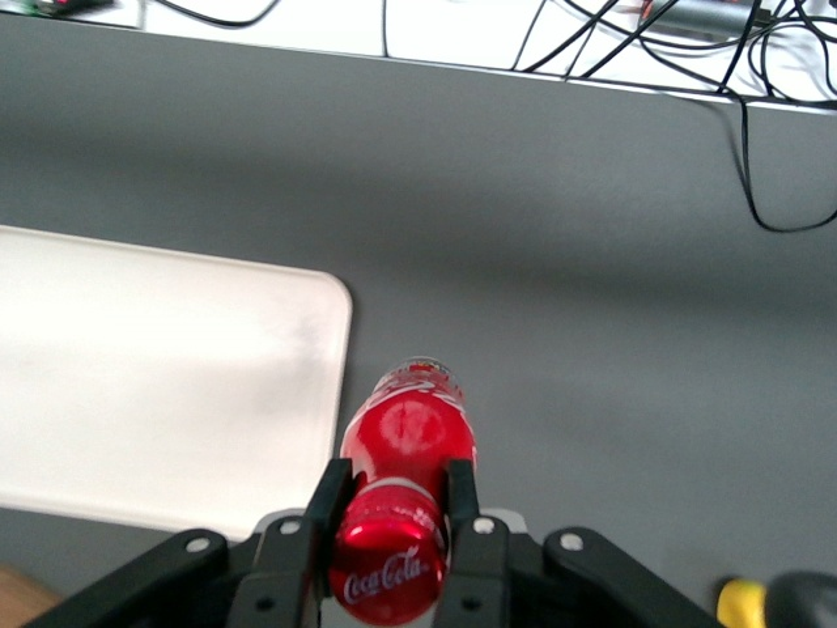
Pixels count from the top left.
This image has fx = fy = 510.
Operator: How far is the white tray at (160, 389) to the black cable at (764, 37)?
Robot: around 67.5 centimeters
